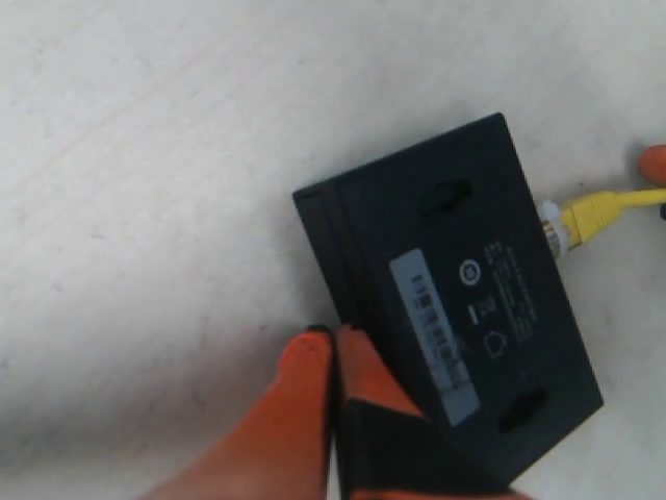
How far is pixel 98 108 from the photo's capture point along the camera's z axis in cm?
10.9

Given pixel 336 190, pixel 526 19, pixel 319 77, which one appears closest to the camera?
pixel 336 190

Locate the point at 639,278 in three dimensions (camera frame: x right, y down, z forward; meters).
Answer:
(0.110, 0.019, 0.186)

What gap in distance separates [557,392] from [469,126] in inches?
2.70

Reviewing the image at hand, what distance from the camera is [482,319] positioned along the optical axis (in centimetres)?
11.8

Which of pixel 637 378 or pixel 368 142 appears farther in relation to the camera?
pixel 637 378

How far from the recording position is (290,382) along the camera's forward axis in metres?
0.089

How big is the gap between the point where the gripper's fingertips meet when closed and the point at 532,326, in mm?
48

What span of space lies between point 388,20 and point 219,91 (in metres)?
0.054

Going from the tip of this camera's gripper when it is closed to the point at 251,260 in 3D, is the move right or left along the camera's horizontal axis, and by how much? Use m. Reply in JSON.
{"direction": "left", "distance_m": 0.021}

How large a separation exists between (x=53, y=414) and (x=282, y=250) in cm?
5.8

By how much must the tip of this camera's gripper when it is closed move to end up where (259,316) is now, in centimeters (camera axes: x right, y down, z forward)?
(-1.9, -1.1, 0.2)

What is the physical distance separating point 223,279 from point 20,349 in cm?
4.1

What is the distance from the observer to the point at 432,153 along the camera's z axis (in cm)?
11.7

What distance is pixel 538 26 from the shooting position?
0.550 ft

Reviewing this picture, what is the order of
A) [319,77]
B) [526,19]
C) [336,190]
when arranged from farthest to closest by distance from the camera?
[526,19] → [319,77] → [336,190]

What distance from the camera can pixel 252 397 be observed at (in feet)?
0.393

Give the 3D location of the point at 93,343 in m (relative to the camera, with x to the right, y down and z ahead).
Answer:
(-0.049, 0.024, 0.106)

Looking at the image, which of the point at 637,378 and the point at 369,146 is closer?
the point at 369,146

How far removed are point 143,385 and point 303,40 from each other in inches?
3.55

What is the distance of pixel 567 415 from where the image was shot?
129 millimetres

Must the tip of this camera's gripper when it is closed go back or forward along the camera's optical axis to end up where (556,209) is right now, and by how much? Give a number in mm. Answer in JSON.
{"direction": "forward", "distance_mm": 35}

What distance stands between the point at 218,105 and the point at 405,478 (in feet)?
0.294

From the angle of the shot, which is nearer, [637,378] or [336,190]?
[336,190]

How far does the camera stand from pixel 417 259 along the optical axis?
112 mm

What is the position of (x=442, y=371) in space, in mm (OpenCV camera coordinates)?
(24, 32, 112)

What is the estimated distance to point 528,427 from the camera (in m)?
0.122
